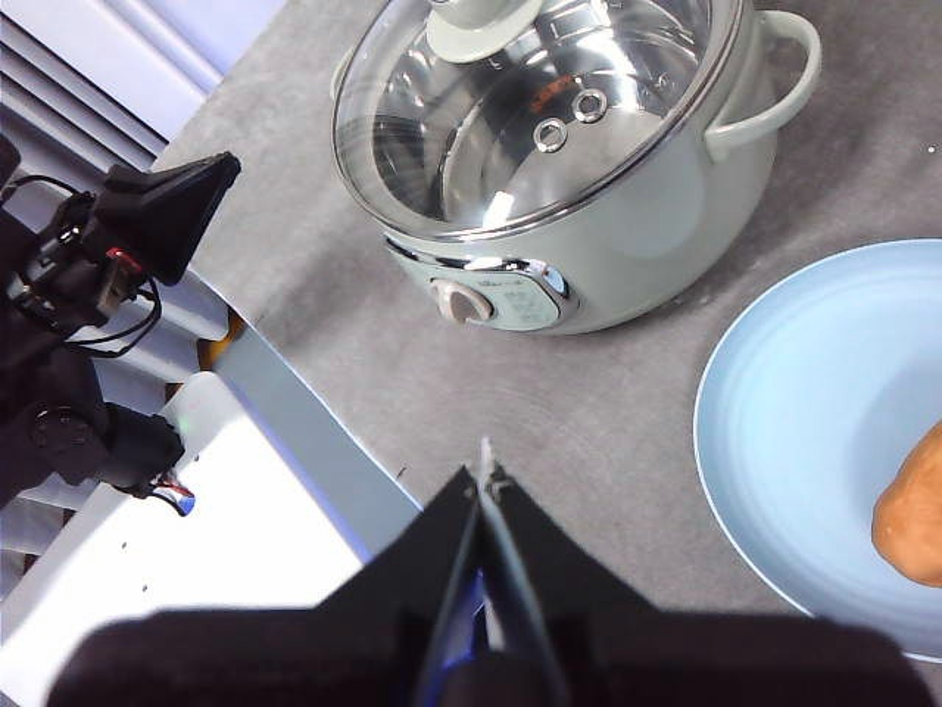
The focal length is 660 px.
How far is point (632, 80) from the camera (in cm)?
44.6
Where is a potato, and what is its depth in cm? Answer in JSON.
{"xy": [913, 508], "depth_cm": 27.0}
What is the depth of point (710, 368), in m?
0.358
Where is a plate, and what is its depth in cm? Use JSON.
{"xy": [795, 427], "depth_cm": 34.5}
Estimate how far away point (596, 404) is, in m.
0.406
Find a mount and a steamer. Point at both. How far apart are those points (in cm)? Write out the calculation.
Mount: at (146, 221), depth ~ 38.5 cm
Steamer: at (590, 252), depth ~ 33.3 cm
Gap across the image ~ 25.0 cm
Depth gap = 38.5 - 33.3 = 5.2 cm
Straight-line distance = sqrt(gap across the image**2 + depth gap**2) = sqrt(25.0**2 + 5.2**2) = 25.5 cm
